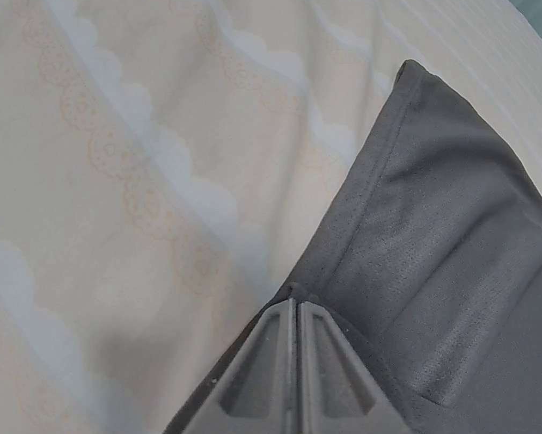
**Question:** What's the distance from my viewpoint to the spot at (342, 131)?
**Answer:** approximately 5.7 in

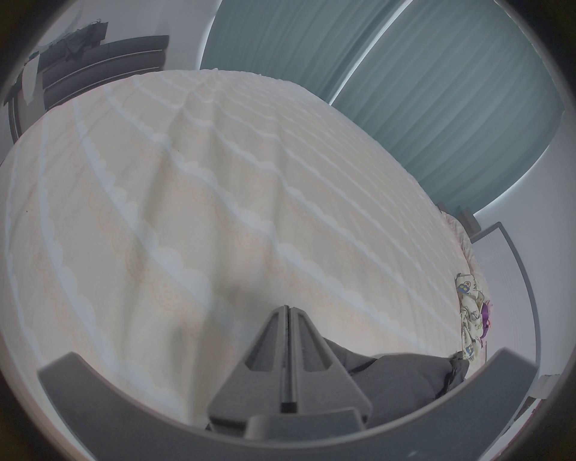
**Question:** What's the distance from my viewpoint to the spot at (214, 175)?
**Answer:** approximately 5.7 in

